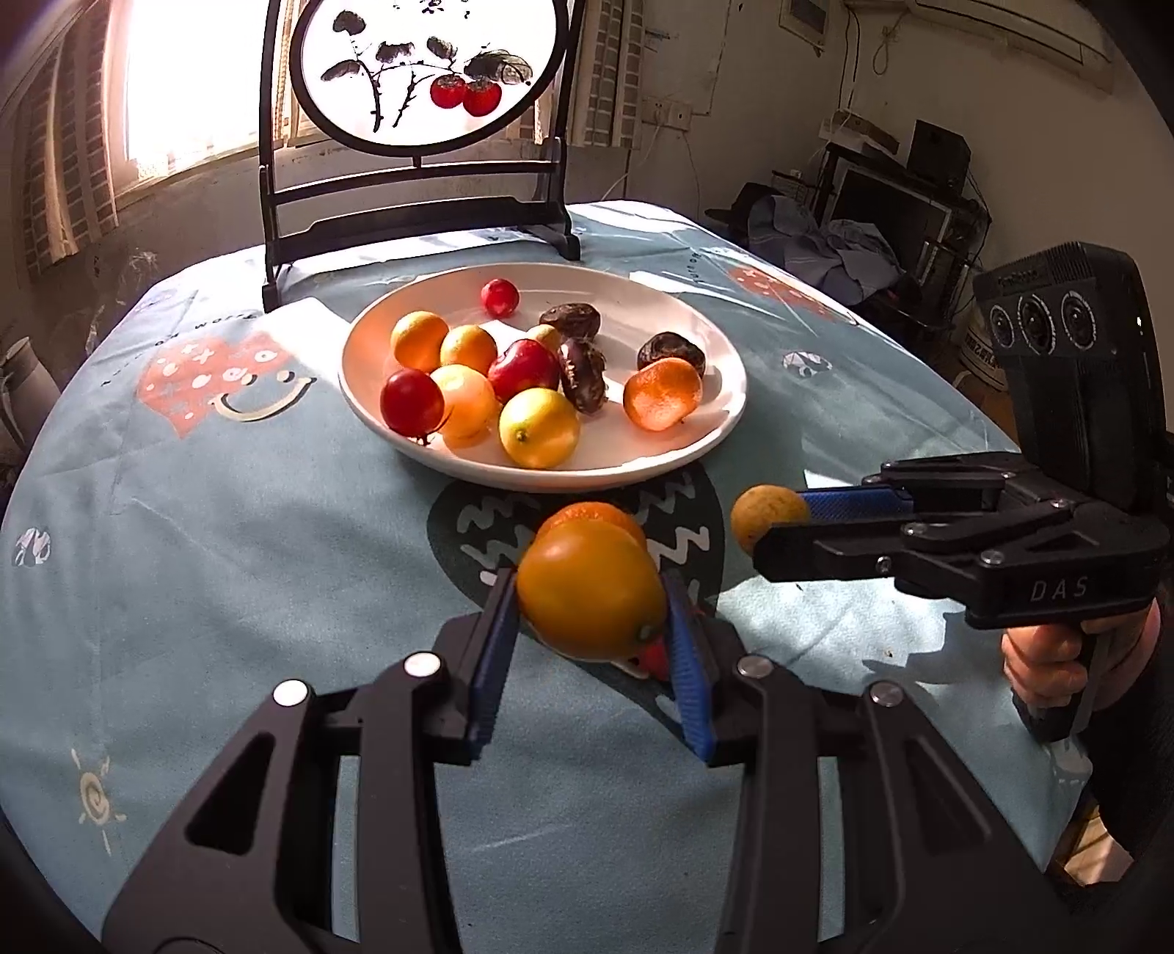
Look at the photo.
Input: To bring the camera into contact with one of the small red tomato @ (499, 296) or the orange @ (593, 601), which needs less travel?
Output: The orange
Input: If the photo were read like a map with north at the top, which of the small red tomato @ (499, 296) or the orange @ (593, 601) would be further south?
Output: The orange
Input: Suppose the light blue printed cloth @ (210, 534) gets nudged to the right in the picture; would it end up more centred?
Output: Yes
